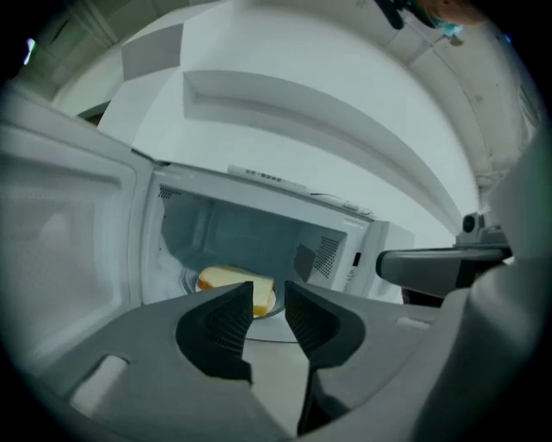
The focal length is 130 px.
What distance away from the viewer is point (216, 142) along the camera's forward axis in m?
0.471

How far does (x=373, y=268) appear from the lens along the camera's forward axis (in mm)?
163

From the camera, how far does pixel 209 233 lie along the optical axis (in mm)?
399

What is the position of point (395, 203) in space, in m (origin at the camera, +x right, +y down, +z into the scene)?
(0.695, -0.097, 0.592)

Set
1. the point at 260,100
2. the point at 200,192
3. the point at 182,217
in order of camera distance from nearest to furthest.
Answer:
the point at 200,192 < the point at 182,217 < the point at 260,100

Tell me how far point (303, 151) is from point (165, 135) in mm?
586

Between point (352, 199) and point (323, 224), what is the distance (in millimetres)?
485

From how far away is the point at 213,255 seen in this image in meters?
0.394

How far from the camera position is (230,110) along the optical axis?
0.469 meters

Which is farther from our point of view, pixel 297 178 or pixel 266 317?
pixel 297 178

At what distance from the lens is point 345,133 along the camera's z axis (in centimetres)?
53.8

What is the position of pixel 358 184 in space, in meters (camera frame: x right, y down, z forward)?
(0.400, -0.172, 0.554)

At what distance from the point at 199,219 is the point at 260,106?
0.557 meters

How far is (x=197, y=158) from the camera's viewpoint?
18.29 inches

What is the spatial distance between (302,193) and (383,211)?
68.0cm

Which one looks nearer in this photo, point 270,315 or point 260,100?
point 270,315

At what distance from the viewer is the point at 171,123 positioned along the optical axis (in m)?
0.382

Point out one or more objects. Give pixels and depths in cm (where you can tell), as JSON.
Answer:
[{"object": "plate", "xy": [271, 302]}, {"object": "food", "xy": [226, 278], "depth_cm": 22.0}]
